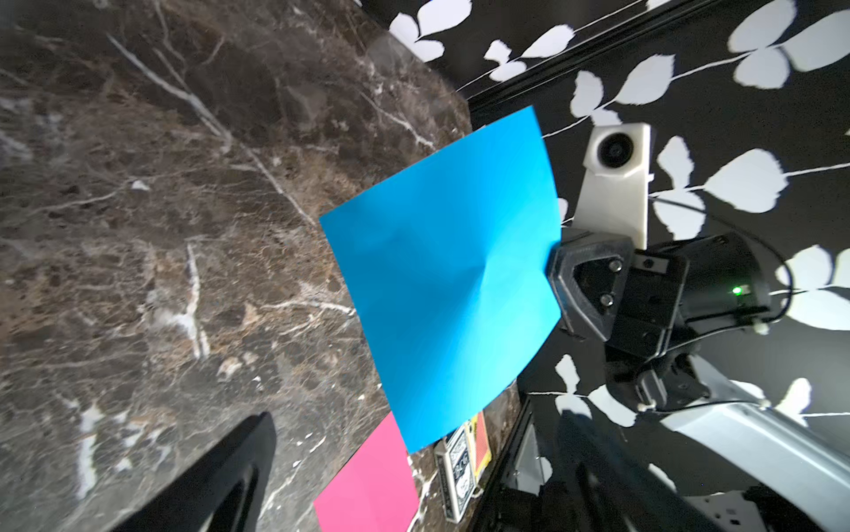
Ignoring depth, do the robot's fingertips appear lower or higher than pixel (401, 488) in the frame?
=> higher
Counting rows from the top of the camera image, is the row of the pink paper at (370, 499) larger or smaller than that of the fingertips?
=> larger
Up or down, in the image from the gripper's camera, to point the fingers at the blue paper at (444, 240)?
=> up
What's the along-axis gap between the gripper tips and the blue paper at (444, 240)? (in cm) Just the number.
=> 4.7
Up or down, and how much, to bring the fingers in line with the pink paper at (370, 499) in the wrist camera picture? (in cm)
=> down 24.1
